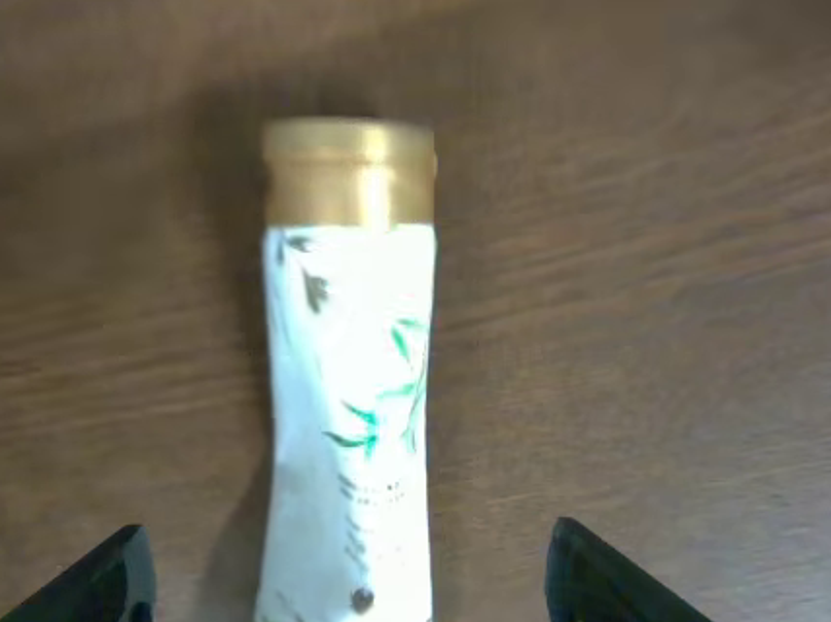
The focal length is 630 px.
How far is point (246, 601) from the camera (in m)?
0.226
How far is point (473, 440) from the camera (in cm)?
21.1
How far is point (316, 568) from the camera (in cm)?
18.2
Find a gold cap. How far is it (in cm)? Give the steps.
Location: (351, 172)
Edges: (267, 172), (436, 172)
Size in pixels = 436 − 267 = 169 px
True size ≈ 4.5 cm
Distance from the camera = focal length × true size / size in pixels = 630 × 4.5 / 169 = 16.8 cm
